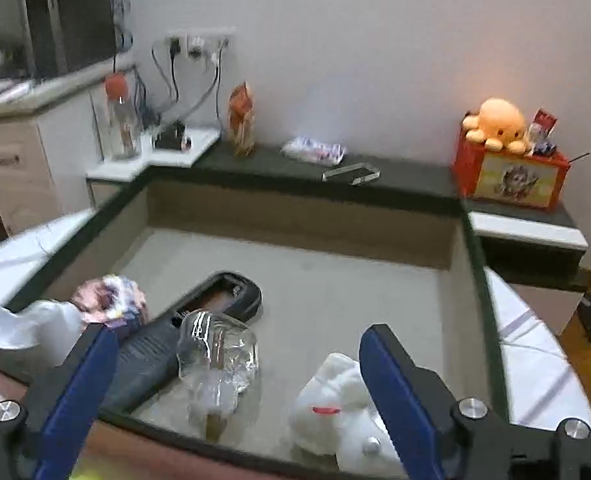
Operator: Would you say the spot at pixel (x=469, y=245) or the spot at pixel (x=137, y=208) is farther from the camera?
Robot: the spot at pixel (x=137, y=208)
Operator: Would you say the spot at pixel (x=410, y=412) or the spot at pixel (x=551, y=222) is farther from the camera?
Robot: the spot at pixel (x=551, y=222)
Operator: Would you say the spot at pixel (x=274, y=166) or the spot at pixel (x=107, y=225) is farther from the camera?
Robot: the spot at pixel (x=274, y=166)
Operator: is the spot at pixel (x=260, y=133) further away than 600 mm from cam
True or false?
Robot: true
